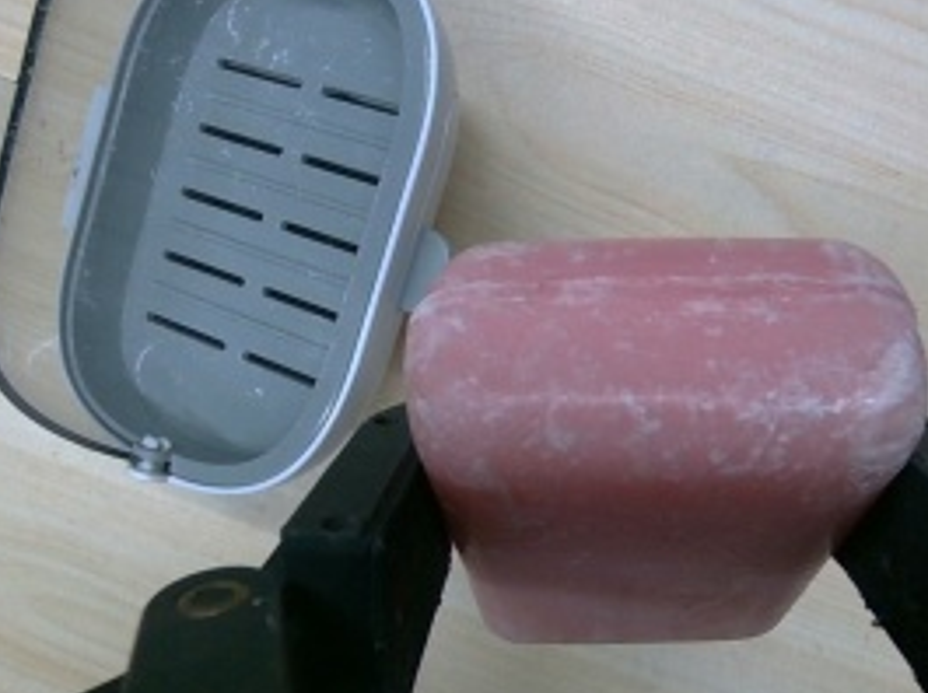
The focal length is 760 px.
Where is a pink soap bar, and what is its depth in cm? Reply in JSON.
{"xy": [667, 400], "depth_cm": 7.4}
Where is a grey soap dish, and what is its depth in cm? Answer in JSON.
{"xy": [229, 180], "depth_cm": 18.6}
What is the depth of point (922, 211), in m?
0.214
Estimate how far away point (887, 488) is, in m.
0.085
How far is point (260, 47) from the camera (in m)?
0.182
